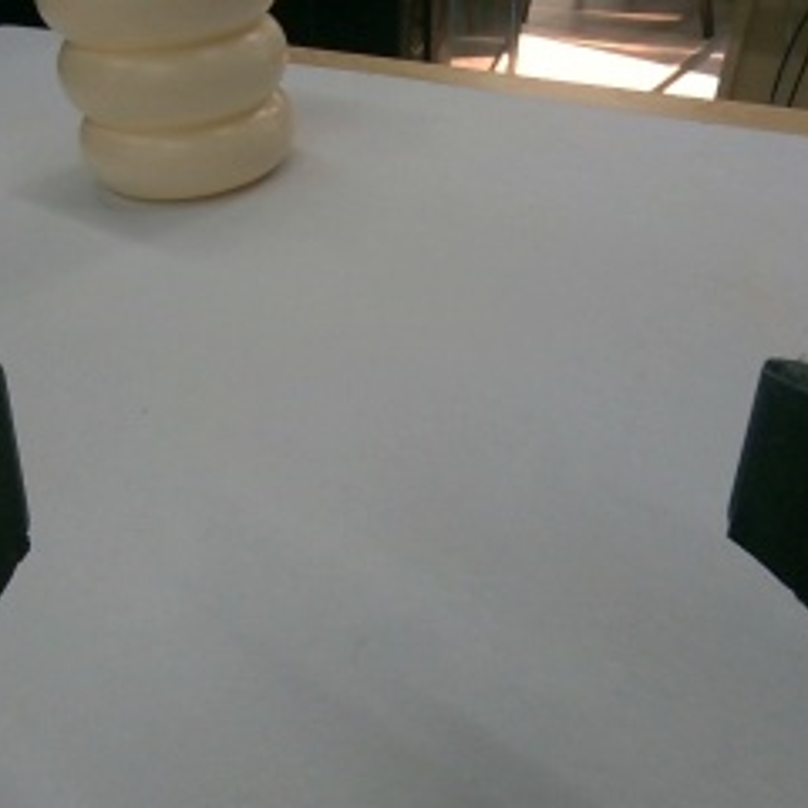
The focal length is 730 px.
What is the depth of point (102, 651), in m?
0.158
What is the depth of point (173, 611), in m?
0.164
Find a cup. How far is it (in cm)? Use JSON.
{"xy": [173, 89], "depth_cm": 29.8}
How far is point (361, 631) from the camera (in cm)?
15.6
